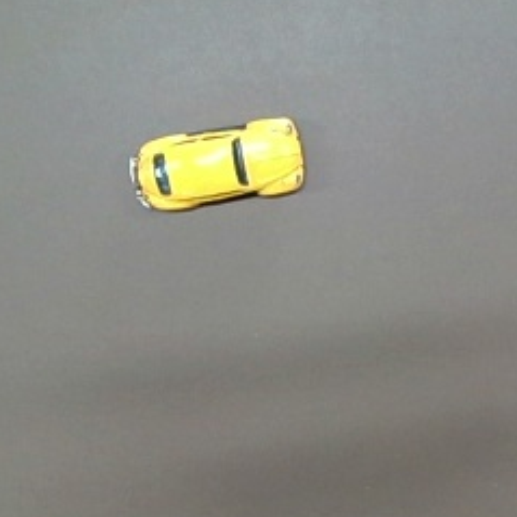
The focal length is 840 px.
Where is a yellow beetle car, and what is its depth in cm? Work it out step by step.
Pixel: (178, 171)
Edges: (130, 178), (301, 152)
Apparent span = √((301 − 130)² + (178 − 152)²) = 173 px
True span ≈ 11.0 cm
Depth = focal length × true span / apparent span = 840 × 11.0 / 173 = 53.4 cm
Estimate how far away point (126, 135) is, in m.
0.541
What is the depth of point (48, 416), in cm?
58.5
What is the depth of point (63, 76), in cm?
53.2
